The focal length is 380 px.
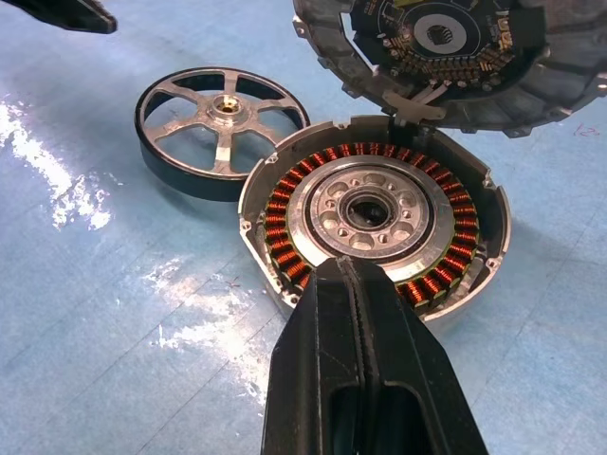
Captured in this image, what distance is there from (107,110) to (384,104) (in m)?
0.18

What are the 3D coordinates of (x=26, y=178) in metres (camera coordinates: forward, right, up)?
(0.210, -0.155, 0.028)

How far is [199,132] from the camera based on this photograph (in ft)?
0.73

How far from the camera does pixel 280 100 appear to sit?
0.665 ft

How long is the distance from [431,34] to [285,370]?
10.8 centimetres

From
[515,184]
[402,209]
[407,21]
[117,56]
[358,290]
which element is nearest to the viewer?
[358,290]

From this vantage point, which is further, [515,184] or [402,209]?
[515,184]

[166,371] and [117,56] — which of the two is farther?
[117,56]

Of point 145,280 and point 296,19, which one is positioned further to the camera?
point 145,280

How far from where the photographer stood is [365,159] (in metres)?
0.16

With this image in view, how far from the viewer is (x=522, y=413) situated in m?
0.13

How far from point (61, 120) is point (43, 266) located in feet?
0.37

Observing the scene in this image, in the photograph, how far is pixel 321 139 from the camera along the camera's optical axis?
167 mm

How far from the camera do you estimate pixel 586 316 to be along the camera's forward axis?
0.14 metres

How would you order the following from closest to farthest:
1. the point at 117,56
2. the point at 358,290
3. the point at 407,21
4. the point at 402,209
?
1. the point at 358,290
2. the point at 407,21
3. the point at 402,209
4. the point at 117,56

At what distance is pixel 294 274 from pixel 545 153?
0.489ft

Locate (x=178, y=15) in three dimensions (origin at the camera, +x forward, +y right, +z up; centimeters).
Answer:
(30.8, -10.0, 17.6)

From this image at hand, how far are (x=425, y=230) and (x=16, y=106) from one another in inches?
10.88

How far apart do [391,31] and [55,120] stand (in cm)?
22.0

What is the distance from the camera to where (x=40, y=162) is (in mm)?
217

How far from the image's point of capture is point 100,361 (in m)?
0.15

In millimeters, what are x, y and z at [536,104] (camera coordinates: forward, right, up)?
(118, 75, 39)

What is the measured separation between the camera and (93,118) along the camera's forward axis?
9.31 inches
